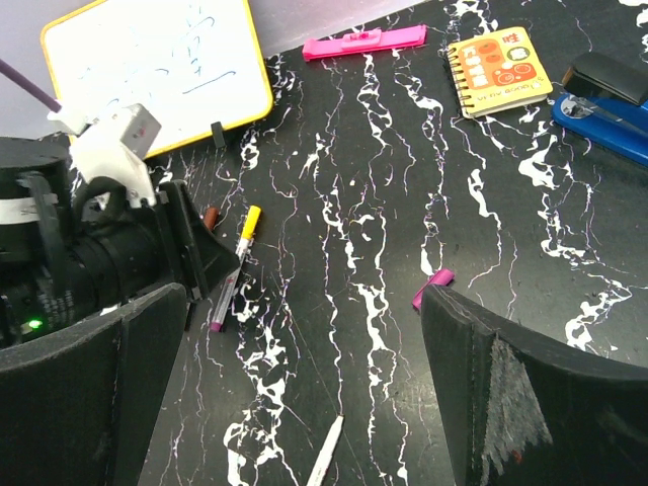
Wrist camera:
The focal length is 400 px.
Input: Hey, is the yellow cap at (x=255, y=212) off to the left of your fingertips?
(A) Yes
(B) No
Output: (A)
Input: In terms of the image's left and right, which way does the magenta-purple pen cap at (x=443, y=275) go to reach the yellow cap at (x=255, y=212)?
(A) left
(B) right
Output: (A)
